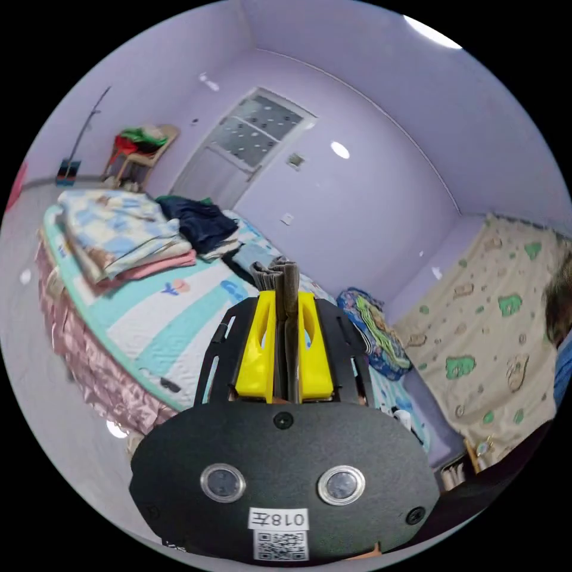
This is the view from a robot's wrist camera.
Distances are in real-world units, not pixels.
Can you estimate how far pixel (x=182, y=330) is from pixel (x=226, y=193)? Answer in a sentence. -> I'd say 7.5ft.
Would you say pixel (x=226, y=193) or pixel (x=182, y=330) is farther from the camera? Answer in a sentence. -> Pixel (x=226, y=193) is the more distant one.
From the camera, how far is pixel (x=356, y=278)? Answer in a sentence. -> Its depth is about 7.8ft.
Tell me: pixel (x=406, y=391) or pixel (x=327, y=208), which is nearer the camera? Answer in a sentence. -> That's pixel (x=406, y=391).
